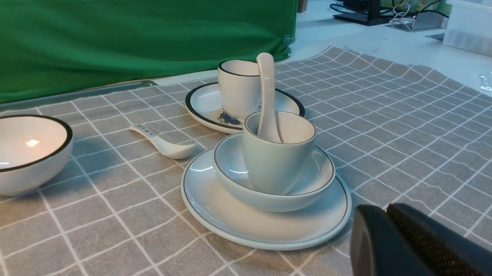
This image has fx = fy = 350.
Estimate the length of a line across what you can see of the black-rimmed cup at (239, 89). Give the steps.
Actual size ~ 9.3 cm
Opposite edges: (237, 60), (242, 118)
Size in pixels = sqrt((242 - 237)**2 + (118 - 60)**2) = 58 px
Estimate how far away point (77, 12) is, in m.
0.543
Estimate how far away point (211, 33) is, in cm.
71.2
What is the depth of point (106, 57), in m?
0.596
